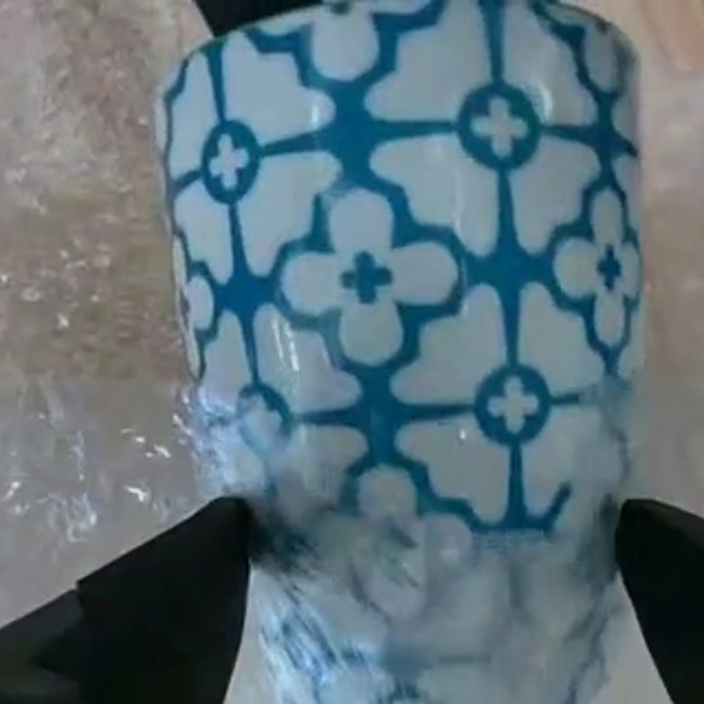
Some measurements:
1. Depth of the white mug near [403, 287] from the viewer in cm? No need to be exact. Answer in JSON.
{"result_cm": 9}
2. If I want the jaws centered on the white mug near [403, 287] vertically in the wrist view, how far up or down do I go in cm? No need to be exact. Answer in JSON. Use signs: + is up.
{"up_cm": 4}
